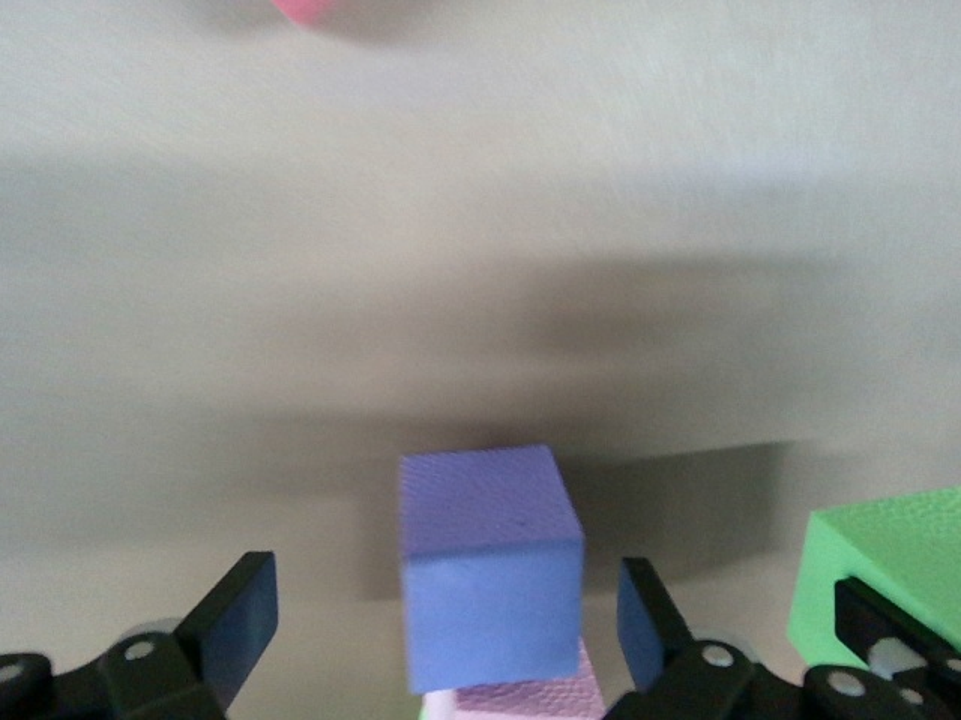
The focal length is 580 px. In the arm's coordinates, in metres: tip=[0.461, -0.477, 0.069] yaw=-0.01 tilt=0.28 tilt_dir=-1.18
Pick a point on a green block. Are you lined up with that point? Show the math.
Green block: at (895, 543)
Where the gripper would land: (446, 564)
Offset right in the picture ≈ 0.126 m
Offset up in the picture ≈ 0.011 m
Picture right, in the arm's axes = (cos(yaw), sin(yaw)) = (cos(-0.01), sin(-0.01)) = (1.000, -0.010)
Picture up, in the arm's axes = (-sin(yaw), cos(yaw)) = (0.010, 1.000)
Move = offset right × picture right + offset up × picture up = 0.126 × (1.000, -0.010) + 0.011 × (0.010, 1.000) = (0.126, 0.010) m
Target = tip + move = (0.461, -0.477) + (0.126, 0.010) = (0.587, -0.467) m
Length of the move = √(0.126² + 0.010²) = 0.126 m
Lined up (within 0.02 m)? 0.126 ≥ 0.02, so no
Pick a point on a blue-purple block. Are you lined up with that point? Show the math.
Blue-purple block: at (491, 539)
Where the gripper would land: (446, 564)
Offset right in the picture ≈ 0.014 m
Offset up in the picture ≈ 0.006 m
Picture right, in the arm's axes = (cos(yaw), sin(yaw)) = (cos(-0.01), sin(-0.01)) = (1.000, -0.010)
Picture up, in the arm's axes = (-sin(yaw), cos(yaw)) = (0.010, 1.000)
Move = offset right × picture right + offset up × picture up = 0.014 × (1.000, -0.010) + 0.006 × (0.010, 1.000) = (0.014, 0.006) m
Target = tip + move = (0.461, -0.477) + (0.014, 0.006) = (0.475, -0.471) m
Length of the move = √(0.014² + 0.006²) = 0.015 m
Lined up (within 0.02 m)? 0.015 < 0.02, so yes
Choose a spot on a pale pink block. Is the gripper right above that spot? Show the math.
Pale pink block: at (568, 698)
Where the gripper would land: (446, 564)
Offset right in the picture ≈ 0.043 m
Offset up in the picture ≈ -0.071 m
Picture right, in the arm's axes = (cos(yaw), sin(yaw)) = (cos(-0.01), sin(-0.01)) = (1.000, -0.010)
Picture up, in the arm's axes = (-sin(yaw), cos(yaw)) = (0.010, 1.000)
Move = offset right × picture right + offset up × picture up = 0.043 × (1.000, -0.010) + (-0.071) × (0.010, 1.000) = (0.042, -0.071) m
Target = tip + move = (0.461, -0.477) + (0.042, -0.071) = (0.503, -0.548) m
Length of the move = √(0.042² + (-0.071)²) = 0.082 m
Lined up (within 0.02 m)? 0.082 ≥ 0.02, so no
